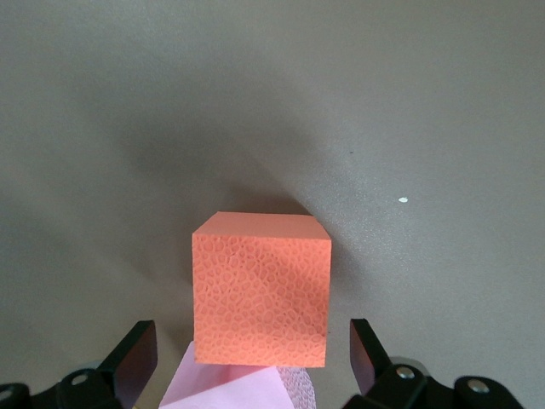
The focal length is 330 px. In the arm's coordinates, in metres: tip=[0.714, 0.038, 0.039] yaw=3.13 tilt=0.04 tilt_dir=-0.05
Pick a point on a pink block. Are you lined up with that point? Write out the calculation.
Pink block: at (224, 390)
Spot straight below the gripper: (252, 325)
Error right in the image ≈ -0.012 m
Error up in the image ≈ -0.022 m
Image right, in the arm's axes = (cos(yaw), sin(yaw)) = (cos(3.13), sin(3.13)) = (-1.000, 0.012)
Image up, in the arm's axes = (-sin(yaw), cos(yaw)) = (-0.012, -1.000)
Move = error right × image right + error up × image up = -0.012 × (-1.000, 0.012) + (-0.022) × (-0.012, -1.000) = (0.012, 0.022) m
New position = tip + move = (0.714, 0.038) + (0.012, 0.022) = (0.726, 0.060) m
Length of the move = √(0.012² + 0.022²) = 0.025 m
Lined up (within 0.02 m)? 0.025 ≥ 0.02, so no
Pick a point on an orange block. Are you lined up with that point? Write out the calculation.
Orange block: at (262, 288)
Spot straight below the gripper: (252, 325)
Error right in the image ≈ 0.007 m
Error up in the image ≈ 0.029 m
Image right, in the arm's axes = (cos(yaw), sin(yaw)) = (cos(3.13), sin(3.13)) = (-1.000, 0.012)
Image up, in the arm's axes = (-sin(yaw), cos(yaw)) = (-0.012, -1.000)
Move = error right × image right + error up × image up = 0.007 × (-1.000, 0.012) + 0.029 × (-0.012, -1.000) = (-0.007, -0.029) m
New position = tip + move = (0.714, 0.038) + (-0.007, -0.029) = (0.707, 0.009) m
Length of the move = √((-0.007)² + (-0.029)²) = 0.030 m
Lined up (within 0.02 m)? 0.030 ≥ 0.02, so no
